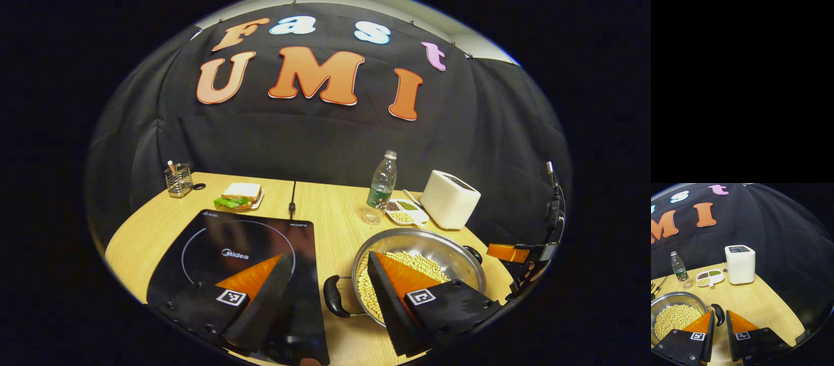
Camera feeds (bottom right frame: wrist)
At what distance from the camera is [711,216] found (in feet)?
1.506

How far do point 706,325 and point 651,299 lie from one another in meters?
0.380

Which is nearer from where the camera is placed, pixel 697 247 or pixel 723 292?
pixel 723 292

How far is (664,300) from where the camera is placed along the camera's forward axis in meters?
0.191

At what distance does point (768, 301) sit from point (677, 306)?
361 mm

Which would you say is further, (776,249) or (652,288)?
(776,249)

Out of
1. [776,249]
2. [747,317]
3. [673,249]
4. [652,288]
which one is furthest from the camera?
[776,249]

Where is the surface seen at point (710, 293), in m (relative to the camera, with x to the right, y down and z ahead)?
(-0.137, 0.097, 0.326)

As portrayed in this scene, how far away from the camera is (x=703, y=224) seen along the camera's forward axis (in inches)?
18.37

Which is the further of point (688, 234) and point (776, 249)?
point (776, 249)

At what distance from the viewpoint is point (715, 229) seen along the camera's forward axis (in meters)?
0.533

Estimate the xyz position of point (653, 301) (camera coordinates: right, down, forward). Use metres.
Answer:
(-0.329, 0.123, 0.148)

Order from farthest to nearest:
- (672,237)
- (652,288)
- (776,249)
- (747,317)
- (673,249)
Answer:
(776,249)
(673,249)
(672,237)
(652,288)
(747,317)

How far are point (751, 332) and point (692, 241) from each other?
69.0 cm

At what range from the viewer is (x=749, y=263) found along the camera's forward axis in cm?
32.3

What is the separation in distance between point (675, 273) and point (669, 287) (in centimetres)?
18.6

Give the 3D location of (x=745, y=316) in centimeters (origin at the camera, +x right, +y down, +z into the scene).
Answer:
(1.8, 15.4, 23.4)

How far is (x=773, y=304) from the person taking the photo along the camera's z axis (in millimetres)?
277

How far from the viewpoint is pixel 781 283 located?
76.0cm

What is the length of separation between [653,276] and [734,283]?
796 millimetres

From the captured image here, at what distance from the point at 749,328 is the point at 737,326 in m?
0.016

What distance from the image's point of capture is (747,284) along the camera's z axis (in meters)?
0.388

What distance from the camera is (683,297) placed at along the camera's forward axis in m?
0.227
